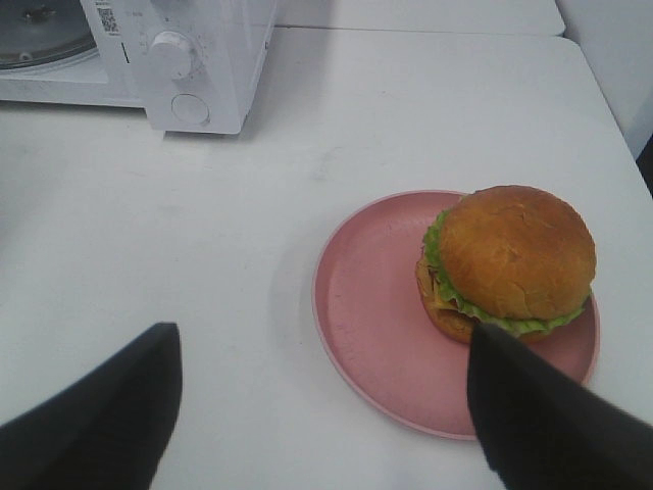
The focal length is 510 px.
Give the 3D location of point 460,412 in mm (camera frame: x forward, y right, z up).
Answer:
(343, 90, -125)

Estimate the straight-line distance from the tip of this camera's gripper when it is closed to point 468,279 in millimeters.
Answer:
226

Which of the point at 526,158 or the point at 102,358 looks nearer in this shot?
the point at 102,358

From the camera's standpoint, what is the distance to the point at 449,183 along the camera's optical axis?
1.621 ft

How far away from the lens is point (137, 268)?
427 mm

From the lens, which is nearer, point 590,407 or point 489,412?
point 590,407

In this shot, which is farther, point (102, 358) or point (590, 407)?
point (102, 358)

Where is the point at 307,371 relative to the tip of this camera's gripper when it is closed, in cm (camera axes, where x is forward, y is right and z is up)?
(24.6, -1.4, -7.3)

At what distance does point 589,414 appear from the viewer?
81 mm

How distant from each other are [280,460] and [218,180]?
0.884 ft

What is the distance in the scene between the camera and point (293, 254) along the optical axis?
437 mm

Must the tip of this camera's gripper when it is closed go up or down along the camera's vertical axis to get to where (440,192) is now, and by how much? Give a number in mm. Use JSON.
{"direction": "up", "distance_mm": 60}

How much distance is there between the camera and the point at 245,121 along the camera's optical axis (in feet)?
1.832

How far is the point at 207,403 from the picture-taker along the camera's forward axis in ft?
1.155

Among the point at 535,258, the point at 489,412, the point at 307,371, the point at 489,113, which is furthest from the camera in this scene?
the point at 489,113

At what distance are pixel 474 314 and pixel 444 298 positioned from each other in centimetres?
2.3

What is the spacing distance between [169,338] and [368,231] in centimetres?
33.4

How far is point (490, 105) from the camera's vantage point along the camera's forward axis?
1.891 feet

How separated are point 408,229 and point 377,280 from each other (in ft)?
0.200

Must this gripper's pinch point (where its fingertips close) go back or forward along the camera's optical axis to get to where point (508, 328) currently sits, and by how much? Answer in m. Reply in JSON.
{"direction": "forward", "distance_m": 0.207}

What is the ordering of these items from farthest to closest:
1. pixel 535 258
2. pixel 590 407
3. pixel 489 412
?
pixel 535 258, pixel 489 412, pixel 590 407

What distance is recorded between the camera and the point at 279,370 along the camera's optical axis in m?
0.368

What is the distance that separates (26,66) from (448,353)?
0.509 meters

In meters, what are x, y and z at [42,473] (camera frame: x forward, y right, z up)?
(0.061, -0.034, -0.029)

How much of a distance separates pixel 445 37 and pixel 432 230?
40.1 centimetres

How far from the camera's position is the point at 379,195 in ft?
1.586

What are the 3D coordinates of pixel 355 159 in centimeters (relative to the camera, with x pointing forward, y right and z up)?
(51.7, 2.9, 6.7)
